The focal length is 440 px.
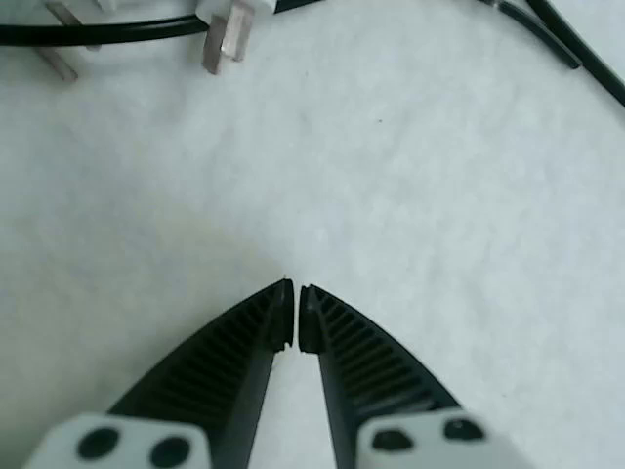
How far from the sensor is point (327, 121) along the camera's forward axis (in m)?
0.137

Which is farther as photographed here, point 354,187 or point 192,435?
point 354,187

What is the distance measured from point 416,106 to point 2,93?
12.1 centimetres

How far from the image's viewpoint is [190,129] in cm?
13.0

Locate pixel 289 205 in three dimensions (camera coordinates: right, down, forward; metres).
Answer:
(-0.010, -0.009, 0.133)

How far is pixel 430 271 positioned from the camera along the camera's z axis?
139mm

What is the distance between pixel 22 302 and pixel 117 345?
27 mm

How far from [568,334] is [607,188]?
5.2 cm

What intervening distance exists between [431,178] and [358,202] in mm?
25

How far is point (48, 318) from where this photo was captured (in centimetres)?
12.1

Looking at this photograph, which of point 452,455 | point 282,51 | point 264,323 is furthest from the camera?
point 282,51

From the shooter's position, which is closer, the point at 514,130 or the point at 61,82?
the point at 61,82

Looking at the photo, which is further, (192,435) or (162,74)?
(162,74)

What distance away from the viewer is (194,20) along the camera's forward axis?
0.428ft

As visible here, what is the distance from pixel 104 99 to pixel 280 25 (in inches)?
2.22

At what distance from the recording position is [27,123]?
0.402 ft

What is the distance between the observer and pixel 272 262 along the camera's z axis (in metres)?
0.132

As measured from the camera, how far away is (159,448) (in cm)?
7.0

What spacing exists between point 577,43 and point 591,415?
0.412 ft

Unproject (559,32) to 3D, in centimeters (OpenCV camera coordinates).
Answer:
(8.1, -6.9, 15.2)

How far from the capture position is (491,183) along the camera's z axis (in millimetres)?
145

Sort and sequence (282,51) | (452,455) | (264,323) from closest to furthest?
(452,455) < (264,323) < (282,51)

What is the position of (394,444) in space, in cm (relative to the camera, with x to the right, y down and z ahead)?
(1.2, 3.4, 7.3)
